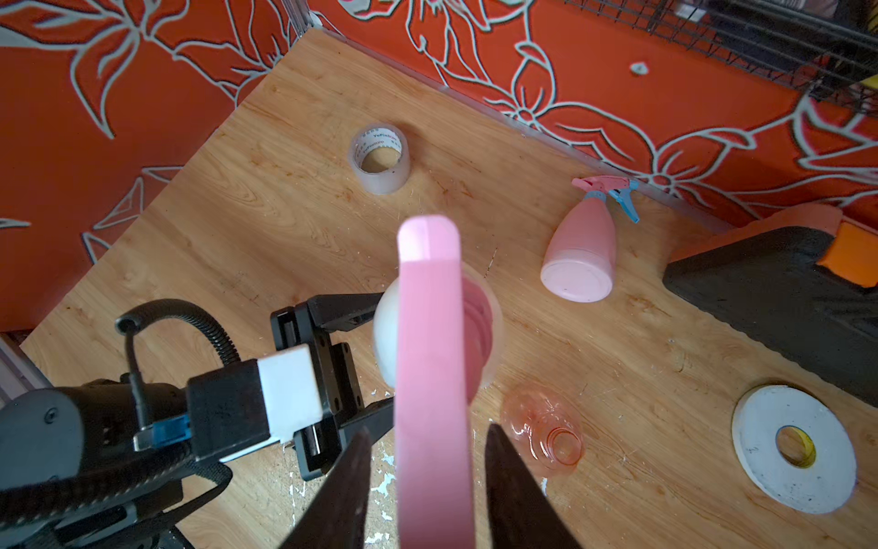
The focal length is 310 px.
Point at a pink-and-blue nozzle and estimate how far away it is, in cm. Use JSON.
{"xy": [612, 190], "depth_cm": 45.2}
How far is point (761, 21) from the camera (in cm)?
18.6
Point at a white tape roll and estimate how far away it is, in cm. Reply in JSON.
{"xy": [793, 449], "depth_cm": 35.9}
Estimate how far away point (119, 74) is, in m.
0.455
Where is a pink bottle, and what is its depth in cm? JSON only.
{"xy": [580, 246], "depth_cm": 36.1}
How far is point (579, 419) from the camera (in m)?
0.387
